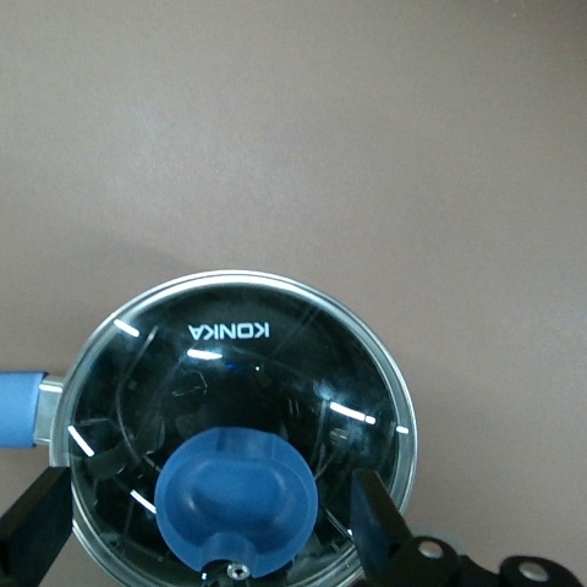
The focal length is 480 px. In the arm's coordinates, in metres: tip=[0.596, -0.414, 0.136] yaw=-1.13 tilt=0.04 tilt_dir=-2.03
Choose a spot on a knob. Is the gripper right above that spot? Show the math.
Knob: pixel (236, 495)
Where the gripper would land: (214, 467)
Offset right in the picture ≈ 0.007 m
Offset up in the picture ≈ -0.011 m
Picture right, in the arm's axes = (cos(yaw), sin(yaw)) = (cos(-1.13), sin(-1.13)) = (0.427, -0.904)
Picture up, in the arm's axes = (-sin(yaw), cos(yaw)) = (0.904, 0.427)
Move = offset right * picture right + offset up * picture up = 0.007 * (0.427, -0.904) + (-0.011) * (0.904, 0.427) = (-0.007, -0.011) m
New position = tip + move = (0.596, -0.414) + (-0.007, -0.011) = (0.589, -0.425) m
Length of the move = sqrt((-0.007)^2 + (-0.011)^2) = 0.013 m
Lined up (within 0.02 m)? 0.013 < 0.02, so yes
